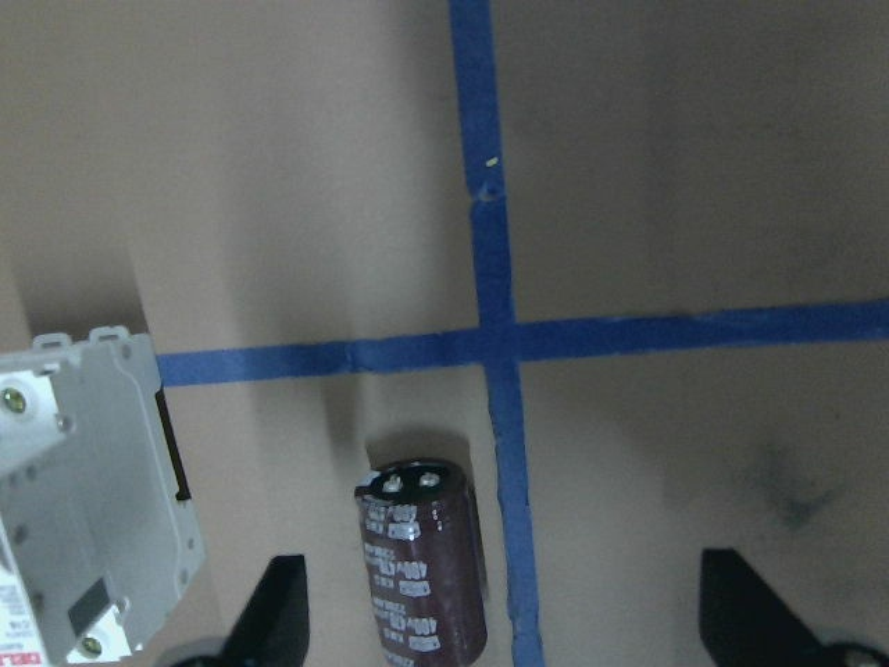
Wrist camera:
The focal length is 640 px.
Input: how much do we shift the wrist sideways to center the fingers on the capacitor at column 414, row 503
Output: left by 2.1 centimetres
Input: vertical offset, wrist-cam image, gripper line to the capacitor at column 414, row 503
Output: up by 1.5 centimetres
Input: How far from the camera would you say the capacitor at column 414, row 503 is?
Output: 16.3 centimetres
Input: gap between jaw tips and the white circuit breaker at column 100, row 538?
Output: 9.7 centimetres
